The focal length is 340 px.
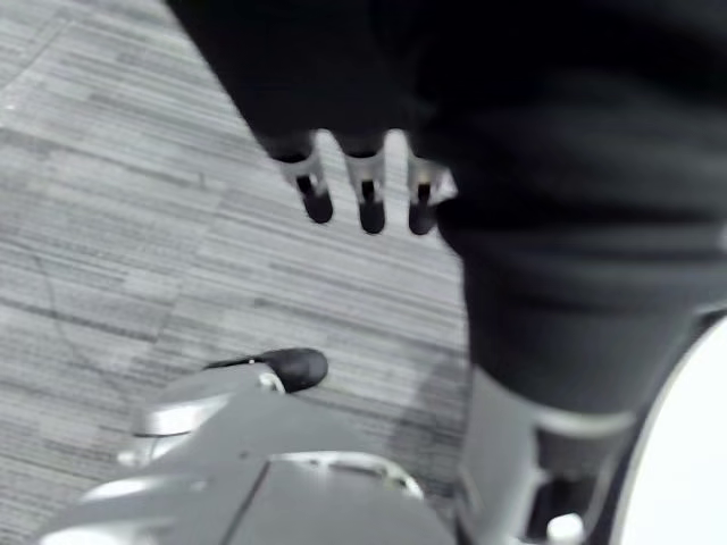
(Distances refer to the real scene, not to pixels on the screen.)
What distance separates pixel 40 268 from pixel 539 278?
2.214 ft

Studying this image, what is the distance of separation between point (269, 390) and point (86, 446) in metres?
0.334

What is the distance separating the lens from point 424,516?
0.130m

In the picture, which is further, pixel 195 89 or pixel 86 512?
pixel 195 89

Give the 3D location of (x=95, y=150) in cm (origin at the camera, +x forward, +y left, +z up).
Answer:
(56.2, 45.3, 21.7)

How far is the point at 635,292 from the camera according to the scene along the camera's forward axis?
0.060 m

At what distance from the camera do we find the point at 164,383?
18.94 inches

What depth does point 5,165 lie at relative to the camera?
0.531 meters

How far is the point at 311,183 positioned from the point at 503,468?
0.118 meters

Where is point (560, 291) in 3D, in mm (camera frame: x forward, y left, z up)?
(63, -34, -1)

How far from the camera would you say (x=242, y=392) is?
265mm

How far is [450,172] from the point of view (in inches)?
2.86

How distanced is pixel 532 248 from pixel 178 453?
7.49 inches

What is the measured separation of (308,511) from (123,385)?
1.555 ft

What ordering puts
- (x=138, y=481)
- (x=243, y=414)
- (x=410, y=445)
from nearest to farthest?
1. (x=138, y=481)
2. (x=243, y=414)
3. (x=410, y=445)

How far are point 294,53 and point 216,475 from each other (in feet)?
0.543

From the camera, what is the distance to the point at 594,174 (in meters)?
0.053

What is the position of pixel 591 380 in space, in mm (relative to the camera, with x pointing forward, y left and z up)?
(71, -45, -20)

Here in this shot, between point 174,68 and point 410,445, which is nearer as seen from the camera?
point 410,445

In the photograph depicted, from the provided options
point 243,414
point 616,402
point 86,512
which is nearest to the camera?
point 616,402

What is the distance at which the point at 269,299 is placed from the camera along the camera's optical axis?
539 millimetres

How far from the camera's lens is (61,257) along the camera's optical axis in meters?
0.509

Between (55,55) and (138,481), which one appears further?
(55,55)
